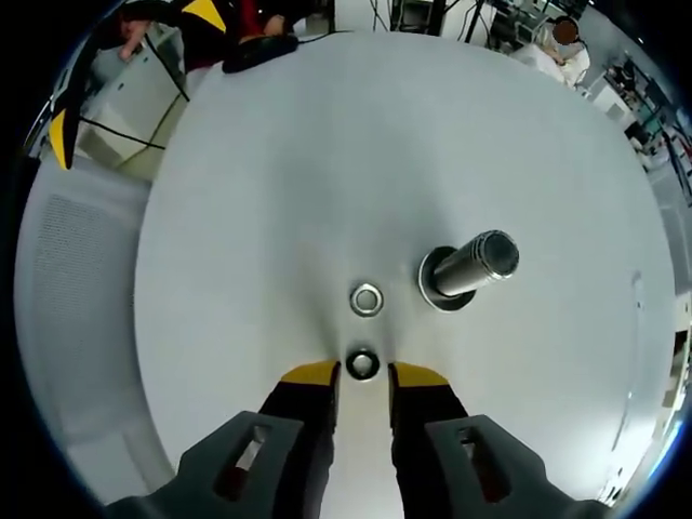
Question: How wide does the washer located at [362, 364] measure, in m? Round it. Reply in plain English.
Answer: Width-wise, the washer located at [362, 364] comes in at 0.02 meters.

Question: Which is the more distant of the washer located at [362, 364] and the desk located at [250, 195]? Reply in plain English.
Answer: Of the washer located at [362, 364] and the desk located at [250, 195], the one with the larger depth is the desk.

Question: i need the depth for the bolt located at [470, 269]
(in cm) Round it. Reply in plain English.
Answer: Measured from the camera, the bolt located at [470, 269] is 8 centimeters away.

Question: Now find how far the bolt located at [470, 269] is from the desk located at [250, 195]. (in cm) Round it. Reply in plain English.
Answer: The desk located at [250, 195] and the bolt located at [470, 269] are 15 centimeters apart.

